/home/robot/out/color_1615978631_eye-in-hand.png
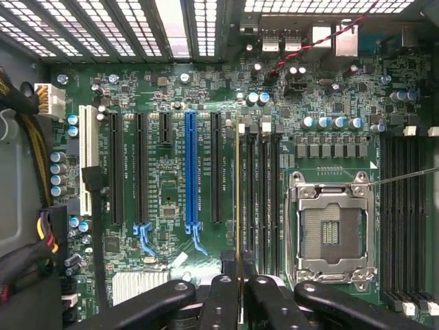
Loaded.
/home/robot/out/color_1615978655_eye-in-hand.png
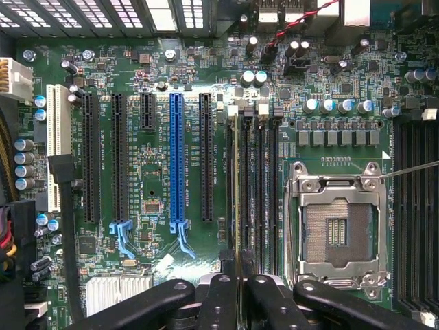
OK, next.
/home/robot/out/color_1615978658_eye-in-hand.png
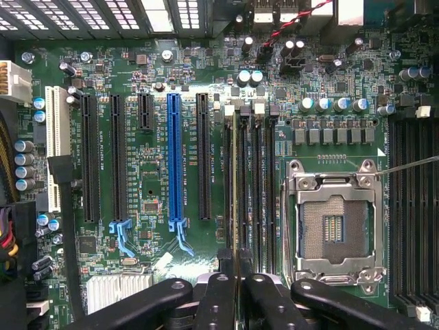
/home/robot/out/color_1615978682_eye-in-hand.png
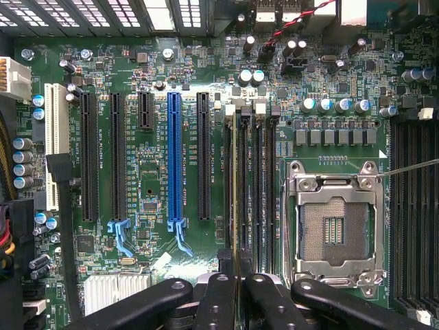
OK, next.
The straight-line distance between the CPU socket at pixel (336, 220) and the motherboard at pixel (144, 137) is 0.154m.
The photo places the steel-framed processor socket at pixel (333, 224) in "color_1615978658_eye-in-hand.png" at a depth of 0.200m.
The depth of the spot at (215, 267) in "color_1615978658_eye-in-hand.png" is 0.201m.
